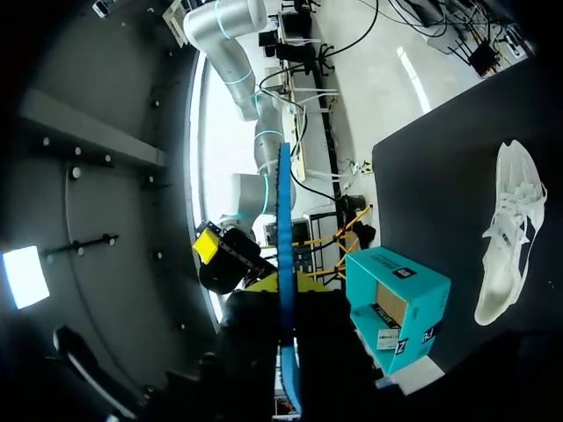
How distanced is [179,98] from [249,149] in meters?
1.84

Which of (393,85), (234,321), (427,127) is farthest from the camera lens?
(393,85)

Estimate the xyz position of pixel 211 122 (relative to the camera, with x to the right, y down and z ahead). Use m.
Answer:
(-1.446, -1.556, 3.048)

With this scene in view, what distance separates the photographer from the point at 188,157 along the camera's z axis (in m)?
2.71

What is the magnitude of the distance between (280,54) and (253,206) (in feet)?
9.50

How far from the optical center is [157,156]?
2.43m

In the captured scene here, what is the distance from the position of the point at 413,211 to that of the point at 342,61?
265.8 cm

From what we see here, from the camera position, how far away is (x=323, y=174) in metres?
2.93

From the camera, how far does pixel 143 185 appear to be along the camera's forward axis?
2.43 meters

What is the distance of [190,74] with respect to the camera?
2685 millimetres

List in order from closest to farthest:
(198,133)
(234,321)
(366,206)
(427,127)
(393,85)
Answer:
(234,321), (427,127), (393,85), (366,206), (198,133)

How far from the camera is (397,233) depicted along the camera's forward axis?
0.56 metres

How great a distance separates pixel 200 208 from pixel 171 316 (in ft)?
7.06

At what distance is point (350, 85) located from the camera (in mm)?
2051

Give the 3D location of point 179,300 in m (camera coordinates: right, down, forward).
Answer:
(-2.135, 1.873, 2.811)

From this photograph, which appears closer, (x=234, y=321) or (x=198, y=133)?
(x=234, y=321)

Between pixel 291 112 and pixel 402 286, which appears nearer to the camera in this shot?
pixel 402 286

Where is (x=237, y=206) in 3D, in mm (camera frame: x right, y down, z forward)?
(-107, 3, 385)

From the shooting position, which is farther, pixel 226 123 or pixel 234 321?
pixel 226 123

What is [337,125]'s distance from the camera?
2851 mm

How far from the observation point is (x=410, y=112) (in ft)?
3.77

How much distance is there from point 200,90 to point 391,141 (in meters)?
3.62

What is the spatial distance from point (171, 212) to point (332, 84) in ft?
11.70
